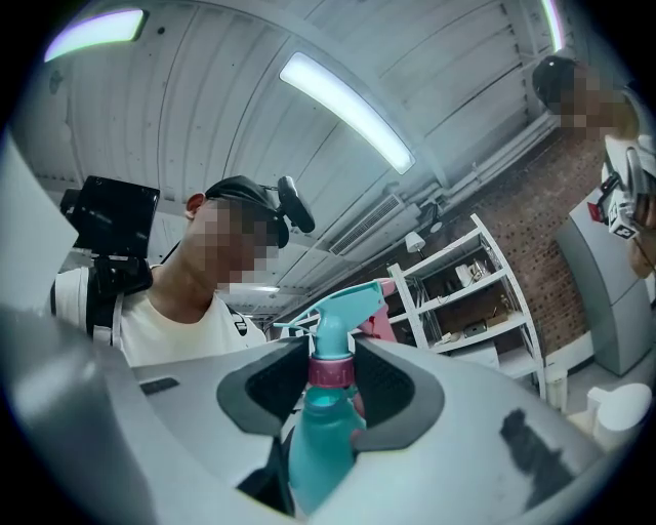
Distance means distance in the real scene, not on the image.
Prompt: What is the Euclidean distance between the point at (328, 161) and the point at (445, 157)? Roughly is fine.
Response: The 3D distance between the point at (328, 161) and the point at (445, 157) comes to 156 centimeters.

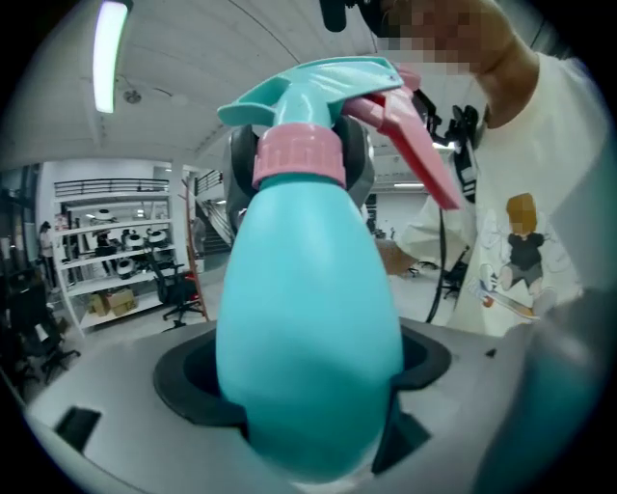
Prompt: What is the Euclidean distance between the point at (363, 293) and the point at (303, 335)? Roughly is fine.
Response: The 3D distance between the point at (363, 293) and the point at (303, 335) comes to 5 centimeters.

